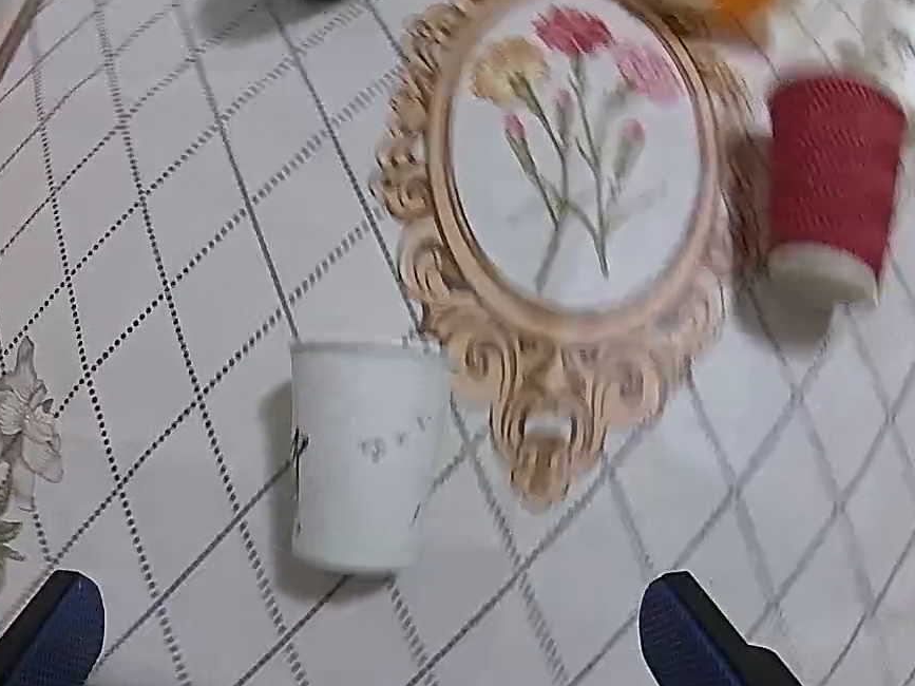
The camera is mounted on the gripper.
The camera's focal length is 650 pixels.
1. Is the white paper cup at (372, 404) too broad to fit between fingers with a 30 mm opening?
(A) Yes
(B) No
A
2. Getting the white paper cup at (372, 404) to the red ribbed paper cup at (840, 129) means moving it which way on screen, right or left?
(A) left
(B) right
B
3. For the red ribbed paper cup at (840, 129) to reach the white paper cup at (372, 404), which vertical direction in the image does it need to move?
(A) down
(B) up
A
